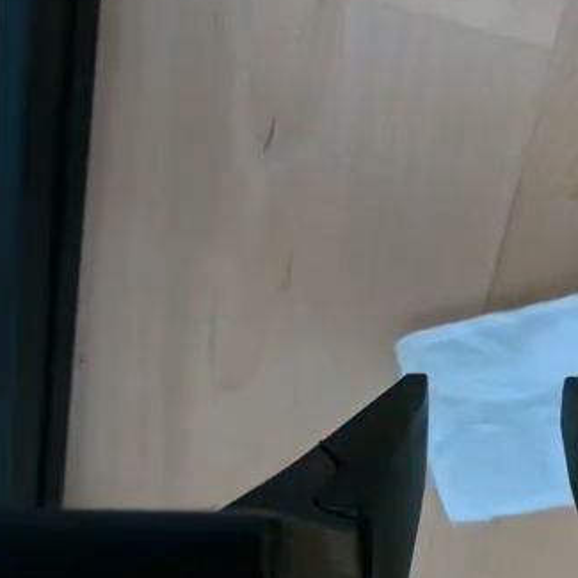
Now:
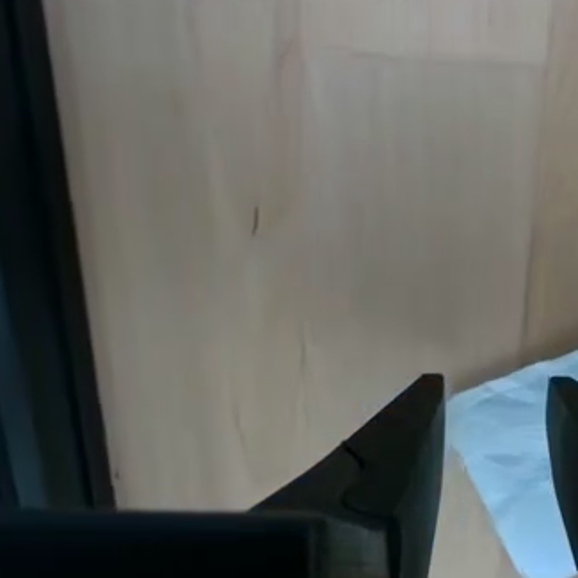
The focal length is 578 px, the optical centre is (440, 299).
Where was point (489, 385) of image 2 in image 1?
[446, 327]
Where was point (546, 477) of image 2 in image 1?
[489, 414]
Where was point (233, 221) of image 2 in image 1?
[248, 135]
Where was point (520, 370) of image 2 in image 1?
[475, 318]
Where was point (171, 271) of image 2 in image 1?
[178, 171]
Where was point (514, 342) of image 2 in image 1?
[481, 291]
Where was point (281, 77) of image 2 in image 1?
[319, 12]
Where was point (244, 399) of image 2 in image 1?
[224, 304]
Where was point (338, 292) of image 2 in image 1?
[333, 218]
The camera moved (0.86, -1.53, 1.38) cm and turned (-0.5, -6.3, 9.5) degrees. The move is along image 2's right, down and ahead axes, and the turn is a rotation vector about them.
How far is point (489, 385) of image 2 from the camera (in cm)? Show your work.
Match in image 1: (446, 327)
Lens distortion: small
Without the rotation = (446, 327) rotated by (0.5, 6.3, -9.5) degrees = (514, 315)
Shift in y = 315 - 385 = -70 px
Pixels from centre = 315 - 299 = 16 px
Depth = (focal length · move down - pixels from centre · move ahead) / shift = (578 · (-1.53) - 16 · 1.38) / (-70) = (-884.34 - 22.08) / (-70) = -906.42 / (-70) = 12.9 cm
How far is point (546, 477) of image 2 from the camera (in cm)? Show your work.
Match in image 1: (489, 414)
Lens distortion: small
Without the rotation = (489, 414) rotated by (0.5, 6.3, -9.5) degrees = (572, 396)
Shift in y = 396 - 477 = -81 px
Pixels from centre = 396 - 299 = 97 px
Depth = (focal length · move down - pixels from centre · move ahead) / shift = (578 · (-1.53) - 97 · 1.38) / (-81) = (-884.34 - 133.86) / (-81) = -1018.2 / (-81) = 12.6 cm
